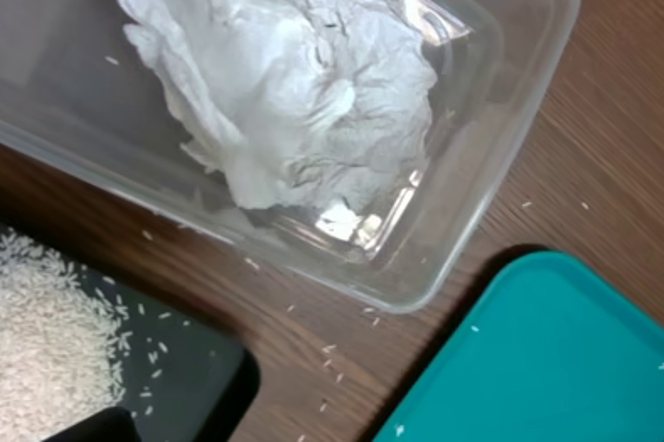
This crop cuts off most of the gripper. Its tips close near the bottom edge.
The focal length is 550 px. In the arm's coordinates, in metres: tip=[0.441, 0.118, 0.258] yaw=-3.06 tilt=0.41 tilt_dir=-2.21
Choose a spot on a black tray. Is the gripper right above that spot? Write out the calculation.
Black tray: pixel (204, 387)
Spot straight below the gripper: (286, 236)
Offset right in the picture: about -0.053 m
Offset up in the picture: about -0.095 m
Picture right, in the arm's axes = (cos(yaw), sin(yaw)) = (cos(-3.06), sin(-3.06)) = (-0.997, -0.082)
Picture up, in the arm's axes = (-sin(yaw), cos(yaw)) = (0.082, -0.997)
Move = offset right * picture right + offset up * picture up = -0.053 * (-0.997, -0.082) + (-0.095) * (0.082, -0.997) = (0.045, 0.099) m
Goal = tip + move = (0.441, 0.118) + (0.045, 0.099) = (0.486, 0.217) m
Length of the move = sqrt(0.045^2 + 0.099^2) = 0.109 m
Lined up (within 0.02 m)? 0.109 >= 0.02, so no
